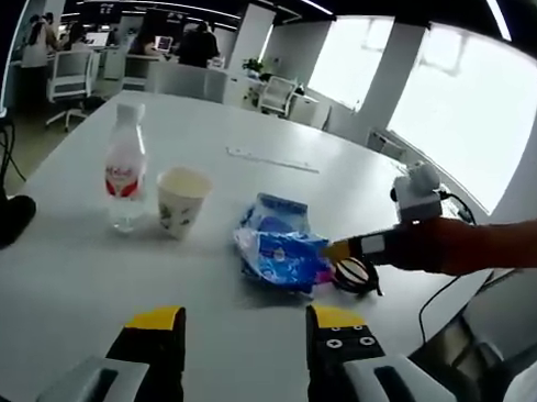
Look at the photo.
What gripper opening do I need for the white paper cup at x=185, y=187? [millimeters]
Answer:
Approximately 58 mm.
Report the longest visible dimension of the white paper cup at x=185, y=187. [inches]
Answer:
Approximately 3.4 in.
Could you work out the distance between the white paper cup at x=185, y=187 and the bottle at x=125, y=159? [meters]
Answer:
Approximately 0.101 m.
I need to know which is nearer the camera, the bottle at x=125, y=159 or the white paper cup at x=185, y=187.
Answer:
The bottle.
